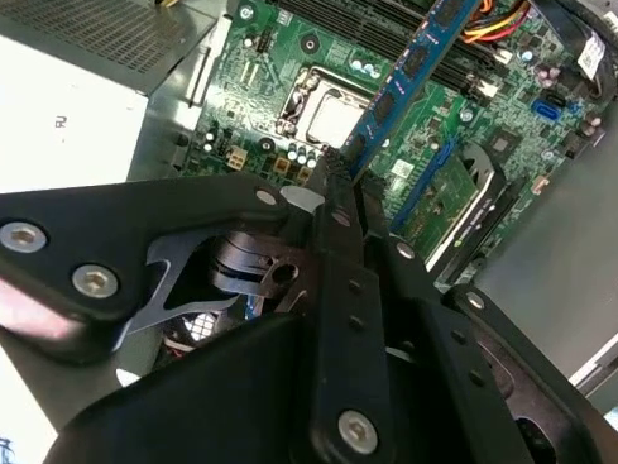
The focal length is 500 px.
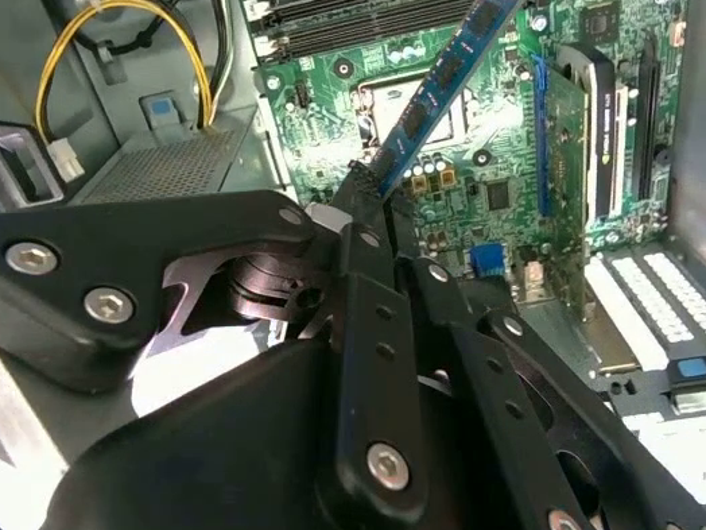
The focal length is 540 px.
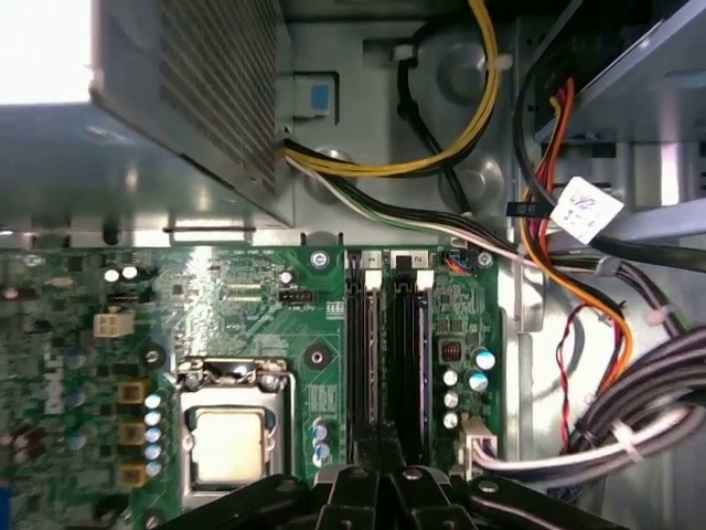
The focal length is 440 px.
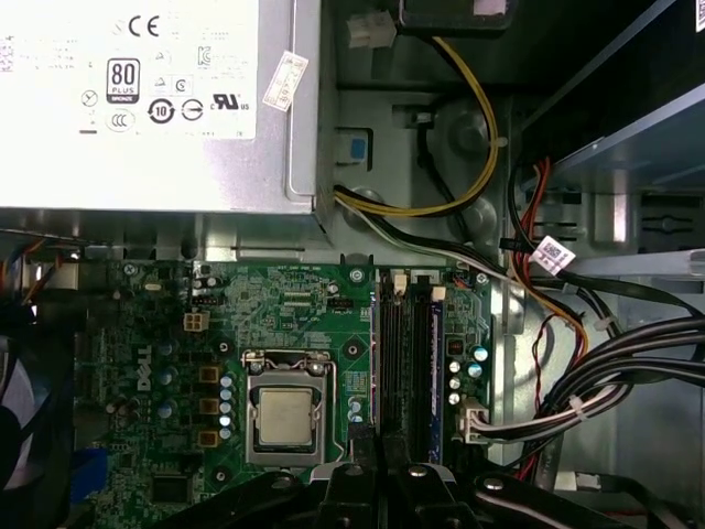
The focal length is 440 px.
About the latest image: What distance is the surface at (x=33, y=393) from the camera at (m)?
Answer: 0.187 meters
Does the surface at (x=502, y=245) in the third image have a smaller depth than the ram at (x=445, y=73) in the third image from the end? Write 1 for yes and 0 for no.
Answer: 0
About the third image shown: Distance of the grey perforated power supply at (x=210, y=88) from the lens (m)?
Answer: 0.097 meters
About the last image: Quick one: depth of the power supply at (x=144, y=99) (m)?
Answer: 0.114 meters
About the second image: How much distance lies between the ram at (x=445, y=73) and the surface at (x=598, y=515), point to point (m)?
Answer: 0.114 meters
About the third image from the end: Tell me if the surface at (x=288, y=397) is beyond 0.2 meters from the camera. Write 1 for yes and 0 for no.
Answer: 0
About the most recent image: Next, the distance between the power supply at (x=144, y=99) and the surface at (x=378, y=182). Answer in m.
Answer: 0.168 meters
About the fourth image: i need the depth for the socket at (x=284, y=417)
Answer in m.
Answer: 0.246 meters
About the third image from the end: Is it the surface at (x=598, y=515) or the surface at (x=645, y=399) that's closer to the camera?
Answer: The surface at (x=598, y=515)
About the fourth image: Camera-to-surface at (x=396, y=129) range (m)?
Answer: 0.267 meters
